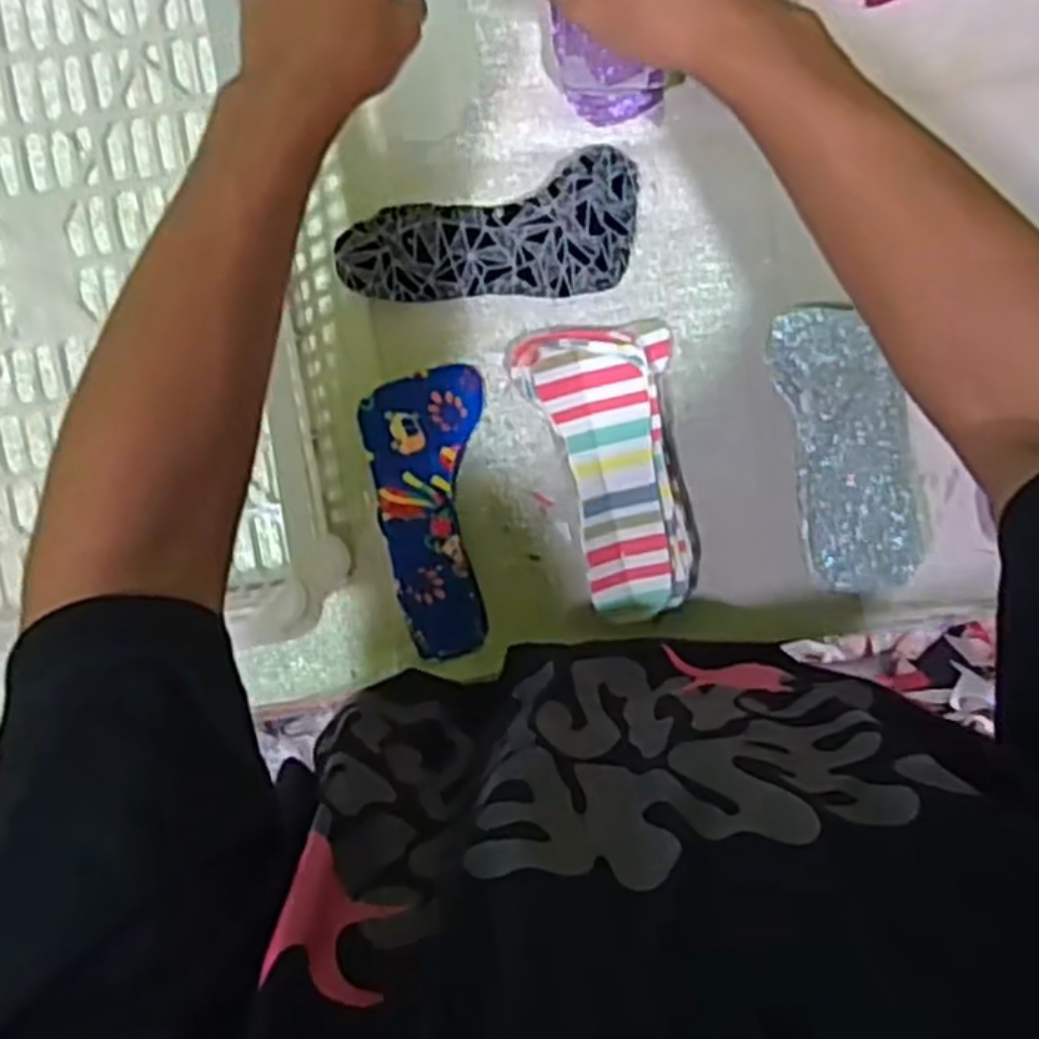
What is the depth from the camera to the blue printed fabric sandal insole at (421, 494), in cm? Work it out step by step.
Edges: (415, 373), (473, 653)
Real size across the line of sight ≈ 18.1 cm
Size in the image = √((473 - 415)² + (653 - 373)²) = 286 px
Focal length ≈ 1010 px
Depth = focal length · real size / size in the image = 1010 · 18.1 / 286 = 63.9 cm
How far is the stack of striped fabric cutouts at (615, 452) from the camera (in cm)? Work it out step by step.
Edges: (586, 326), (622, 618)
Real size across the line of sight ≈ 18.2 cm
Size in the image = √((622 - 586)² + (618 - 326)²) = 294 px
Depth = focal length · real size / size in the image = 1010 · 18.2 / 294 = 62.5 cm
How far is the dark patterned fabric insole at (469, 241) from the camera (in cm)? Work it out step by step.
Edges: (338, 277), (639, 185)
Real size across the line of sight ≈ 19.4 cm
Size in the image = √((639 - 338)² + (277 - 185)²) = 315 px
Depth = focal length · real size / size in the image = 1010 · 19.4 / 315 = 62.2 cm
